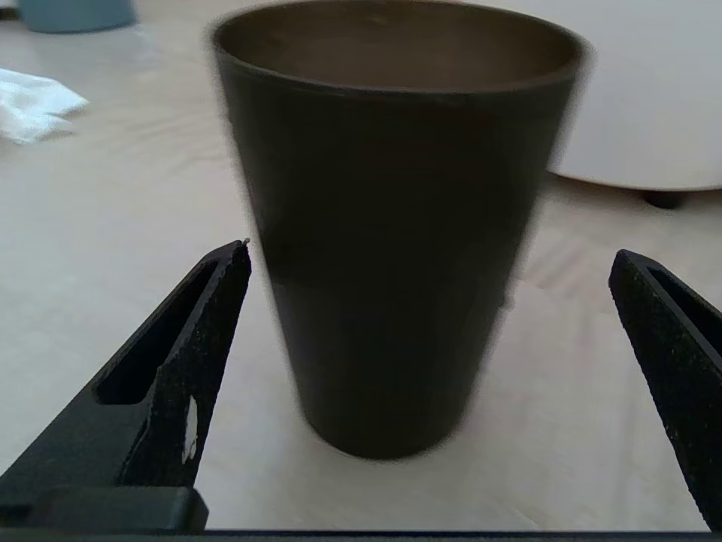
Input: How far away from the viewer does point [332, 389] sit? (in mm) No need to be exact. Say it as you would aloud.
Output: One hundred thirty-five millimetres.
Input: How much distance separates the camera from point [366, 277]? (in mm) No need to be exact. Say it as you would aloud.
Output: One hundred two millimetres.
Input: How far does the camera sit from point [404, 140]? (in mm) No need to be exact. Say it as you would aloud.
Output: Seventy-nine millimetres.
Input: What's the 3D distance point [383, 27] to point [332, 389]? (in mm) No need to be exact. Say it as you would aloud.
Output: One hundred millimetres.
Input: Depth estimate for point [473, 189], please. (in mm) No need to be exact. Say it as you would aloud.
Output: Eighty-seven millimetres.
